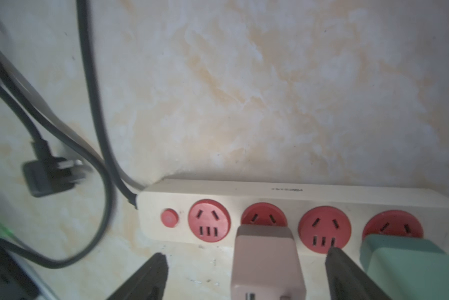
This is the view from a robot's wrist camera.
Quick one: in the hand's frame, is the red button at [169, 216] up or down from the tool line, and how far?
Down: 2.0 centimeters.
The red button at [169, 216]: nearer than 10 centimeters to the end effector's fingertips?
Yes.
